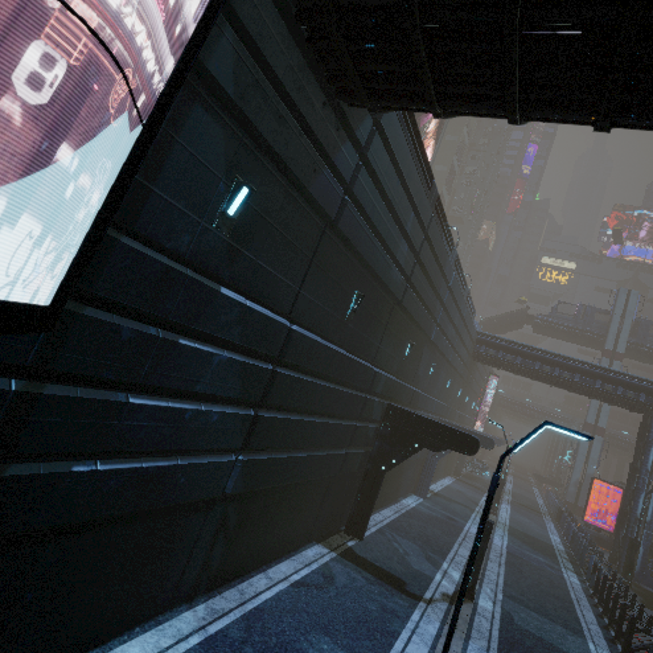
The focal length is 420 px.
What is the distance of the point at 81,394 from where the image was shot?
5.47 meters

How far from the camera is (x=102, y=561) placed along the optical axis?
22.6ft

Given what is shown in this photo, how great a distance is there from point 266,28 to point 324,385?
7898mm

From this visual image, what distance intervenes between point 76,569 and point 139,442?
1.91 meters

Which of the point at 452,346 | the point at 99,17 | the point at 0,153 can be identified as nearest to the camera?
the point at 0,153

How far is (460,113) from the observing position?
7.15 m

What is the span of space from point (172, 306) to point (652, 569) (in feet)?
119

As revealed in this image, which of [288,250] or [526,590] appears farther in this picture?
[526,590]

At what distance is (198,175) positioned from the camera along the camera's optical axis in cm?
611

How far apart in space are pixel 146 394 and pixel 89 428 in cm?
92

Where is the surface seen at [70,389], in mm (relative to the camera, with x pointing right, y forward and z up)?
(-3014, 5378, -713)

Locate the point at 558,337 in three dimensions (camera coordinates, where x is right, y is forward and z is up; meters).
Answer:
(31.52, 55.12, -1.37)

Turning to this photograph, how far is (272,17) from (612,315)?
55.9 meters

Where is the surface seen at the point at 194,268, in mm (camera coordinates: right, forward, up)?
(-2065, 6877, 949)

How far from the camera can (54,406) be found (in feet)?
17.1

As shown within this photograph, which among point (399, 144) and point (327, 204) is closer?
point (327, 204)

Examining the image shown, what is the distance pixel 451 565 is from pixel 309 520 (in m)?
7.09

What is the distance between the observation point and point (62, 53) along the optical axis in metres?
4.28

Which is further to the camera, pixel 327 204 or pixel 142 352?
pixel 327 204

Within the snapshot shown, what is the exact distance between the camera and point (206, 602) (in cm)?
946

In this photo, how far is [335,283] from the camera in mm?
10533

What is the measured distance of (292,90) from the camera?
6.86 metres

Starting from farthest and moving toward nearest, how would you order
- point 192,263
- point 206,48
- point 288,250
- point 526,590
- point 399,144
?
1. point 526,590
2. point 399,144
3. point 288,250
4. point 192,263
5. point 206,48
